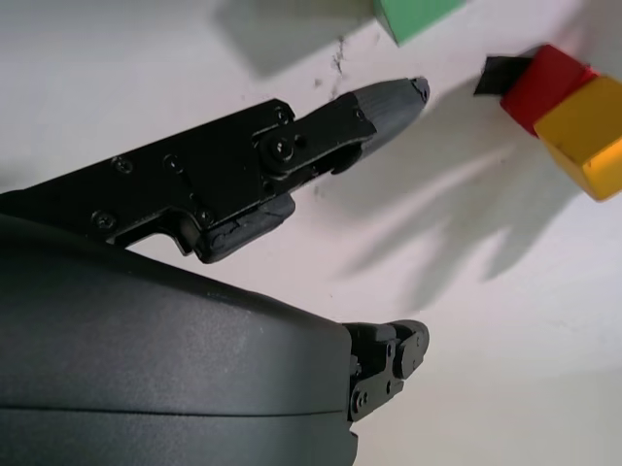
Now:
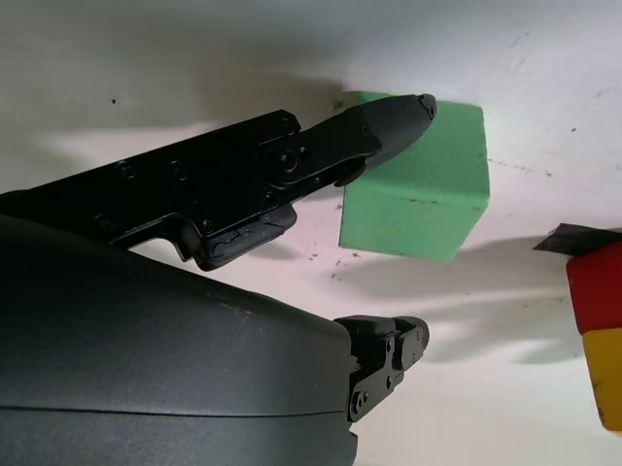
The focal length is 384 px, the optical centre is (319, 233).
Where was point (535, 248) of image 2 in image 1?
[474, 93]
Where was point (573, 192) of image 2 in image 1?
[489, 16]
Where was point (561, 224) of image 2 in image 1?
[487, 58]
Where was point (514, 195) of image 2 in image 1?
[449, 29]
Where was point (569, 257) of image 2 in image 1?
[500, 98]
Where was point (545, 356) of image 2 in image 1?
[506, 256]
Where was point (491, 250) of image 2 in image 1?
[442, 108]
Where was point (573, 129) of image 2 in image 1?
out of view
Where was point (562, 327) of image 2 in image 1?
[511, 204]
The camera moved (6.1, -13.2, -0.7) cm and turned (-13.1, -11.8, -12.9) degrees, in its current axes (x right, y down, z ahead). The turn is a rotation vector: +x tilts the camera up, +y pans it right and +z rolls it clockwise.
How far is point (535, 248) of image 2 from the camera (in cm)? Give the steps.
Match in image 1: (474, 93)
Lens distortion: small
With the camera's turn undone = (474, 93) rotated by (13.1, 11.8, 12.9) degrees = (650, 16)
Shift in y = 16 - 248 = -232 px
Pixels from centre = 16 - 233 = -217 px
Depth = (focal length * move down - pixels from centre * move ahead) / shift = (384 * (-13.2) - (-217) * (-0.7)) / (-232) = (-5068.8 - 151.9) / (-232) = -5220.7 / (-232) = 22.5 cm
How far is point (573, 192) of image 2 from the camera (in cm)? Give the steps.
Match in image 1: (489, 16)
Lens distortion: small
With the camera's turn undone = (489, 16) rotated by (13.1, 11.8, 12.9) degrees = (715, -95)
Shift in y = -95 - 192 = -287 px
Pixels from centre = -95 - 233 = -328 px
Depth = (focal length * move down - pixels from centre * move ahead) / shift = (384 * (-13.2) - (-328) * (-0.7)) / (-287) = (-5068.8 - 229.6) / (-287) = -5298.4 / (-287) = 18.5 cm
